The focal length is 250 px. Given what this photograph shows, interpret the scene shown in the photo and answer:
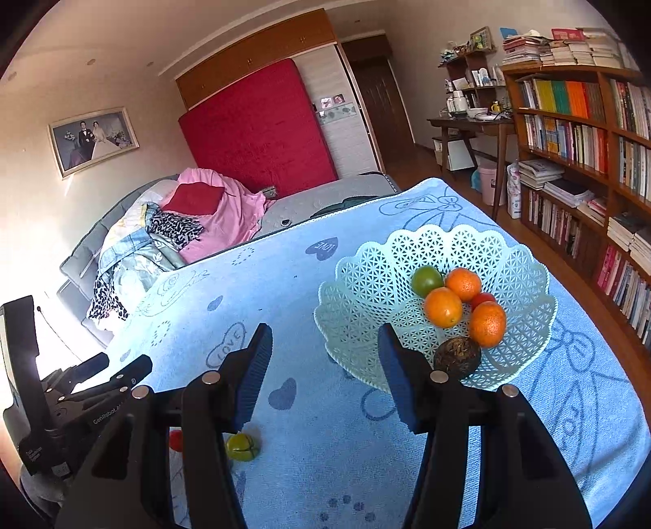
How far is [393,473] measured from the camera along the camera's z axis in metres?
0.129

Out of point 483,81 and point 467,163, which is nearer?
point 483,81

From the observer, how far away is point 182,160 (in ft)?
9.029

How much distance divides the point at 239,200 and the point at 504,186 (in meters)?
2.165

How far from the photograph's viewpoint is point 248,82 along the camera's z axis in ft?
7.959

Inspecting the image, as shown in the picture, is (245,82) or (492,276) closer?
(492,276)

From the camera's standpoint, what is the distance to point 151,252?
1.022 m

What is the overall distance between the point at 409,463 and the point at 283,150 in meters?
3.183

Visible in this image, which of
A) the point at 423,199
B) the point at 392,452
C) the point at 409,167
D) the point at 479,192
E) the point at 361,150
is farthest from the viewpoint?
the point at 409,167

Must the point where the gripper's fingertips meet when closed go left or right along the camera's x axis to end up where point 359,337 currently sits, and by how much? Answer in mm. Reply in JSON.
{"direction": "right", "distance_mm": 33}

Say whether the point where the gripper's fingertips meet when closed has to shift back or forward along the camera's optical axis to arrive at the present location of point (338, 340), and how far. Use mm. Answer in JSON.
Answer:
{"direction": "forward", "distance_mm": 68}

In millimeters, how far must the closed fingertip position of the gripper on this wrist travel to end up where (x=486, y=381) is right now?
119

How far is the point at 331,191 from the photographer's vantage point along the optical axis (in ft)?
6.598

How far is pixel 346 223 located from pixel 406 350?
0.426 metres

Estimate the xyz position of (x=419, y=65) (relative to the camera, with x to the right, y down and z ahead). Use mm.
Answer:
(1414, -2937, 2555)

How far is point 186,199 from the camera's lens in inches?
66.07

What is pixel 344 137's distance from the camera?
118.19 inches

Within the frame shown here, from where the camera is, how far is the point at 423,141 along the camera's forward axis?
4052 mm

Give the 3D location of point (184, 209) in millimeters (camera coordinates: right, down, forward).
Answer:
(-1008, -417, 1598)

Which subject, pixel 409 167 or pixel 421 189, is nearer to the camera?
pixel 421 189

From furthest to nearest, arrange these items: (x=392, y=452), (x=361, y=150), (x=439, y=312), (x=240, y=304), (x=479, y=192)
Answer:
1. (x=361, y=150)
2. (x=479, y=192)
3. (x=240, y=304)
4. (x=439, y=312)
5. (x=392, y=452)

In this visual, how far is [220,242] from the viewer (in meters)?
1.421

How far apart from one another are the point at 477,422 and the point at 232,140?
136.69 inches

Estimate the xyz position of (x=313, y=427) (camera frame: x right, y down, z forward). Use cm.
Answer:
(-0.8, 14.0, 18.7)

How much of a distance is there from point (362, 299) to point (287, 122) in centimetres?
303.0

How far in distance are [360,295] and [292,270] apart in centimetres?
17.9

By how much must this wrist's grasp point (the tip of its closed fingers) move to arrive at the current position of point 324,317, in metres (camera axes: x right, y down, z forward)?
(0.000, 0.007, 0.084)
